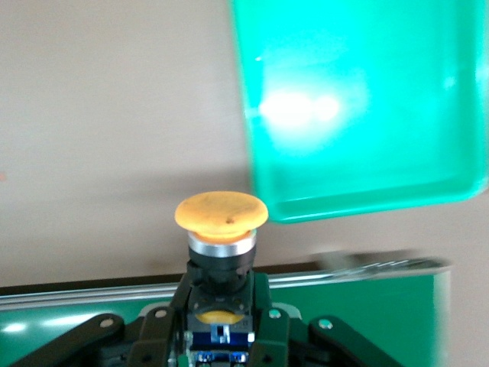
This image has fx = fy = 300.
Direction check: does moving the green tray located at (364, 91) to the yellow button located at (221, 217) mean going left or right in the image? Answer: Left
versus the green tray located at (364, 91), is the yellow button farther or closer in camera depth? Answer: Closer
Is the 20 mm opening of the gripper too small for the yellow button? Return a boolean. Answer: True
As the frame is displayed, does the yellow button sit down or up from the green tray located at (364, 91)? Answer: Down
